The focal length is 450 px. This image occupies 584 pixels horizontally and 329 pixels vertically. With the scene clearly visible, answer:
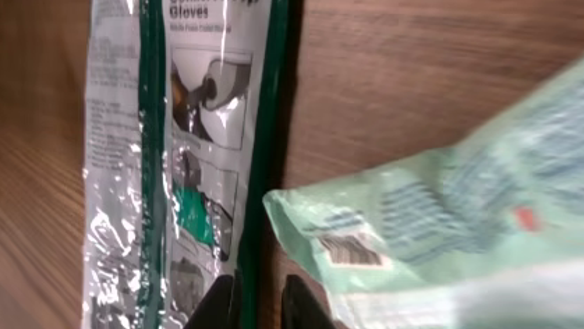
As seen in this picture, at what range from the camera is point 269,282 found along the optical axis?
20.1 cm

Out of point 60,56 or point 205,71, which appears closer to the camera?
point 205,71

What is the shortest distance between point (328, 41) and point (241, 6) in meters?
0.036

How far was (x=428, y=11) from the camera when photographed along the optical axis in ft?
0.467

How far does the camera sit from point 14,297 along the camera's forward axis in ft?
1.292

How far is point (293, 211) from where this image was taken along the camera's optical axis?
0.148 m

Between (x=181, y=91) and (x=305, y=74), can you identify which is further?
(x=181, y=91)

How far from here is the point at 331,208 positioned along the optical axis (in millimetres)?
137

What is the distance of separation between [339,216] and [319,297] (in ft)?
0.199

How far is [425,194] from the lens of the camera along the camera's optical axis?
122 millimetres

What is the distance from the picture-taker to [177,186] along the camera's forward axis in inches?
8.39

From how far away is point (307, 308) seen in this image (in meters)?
0.078

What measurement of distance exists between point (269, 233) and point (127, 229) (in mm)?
93

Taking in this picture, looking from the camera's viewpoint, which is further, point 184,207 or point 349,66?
point 184,207

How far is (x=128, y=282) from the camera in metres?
0.249

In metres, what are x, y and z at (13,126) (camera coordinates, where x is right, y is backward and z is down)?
(-0.223, -0.344, -0.030)

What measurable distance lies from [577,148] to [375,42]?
7.6 cm

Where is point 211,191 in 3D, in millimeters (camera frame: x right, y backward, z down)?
(-34, -190, 11)

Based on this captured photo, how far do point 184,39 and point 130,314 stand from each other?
0.155 m

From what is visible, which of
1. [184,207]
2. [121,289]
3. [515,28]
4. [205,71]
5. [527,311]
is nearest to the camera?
[527,311]

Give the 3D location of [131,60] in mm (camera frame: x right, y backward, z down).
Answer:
(-80, -217, -52)

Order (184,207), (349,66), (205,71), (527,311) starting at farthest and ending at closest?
1. (184,207)
2. (205,71)
3. (349,66)
4. (527,311)
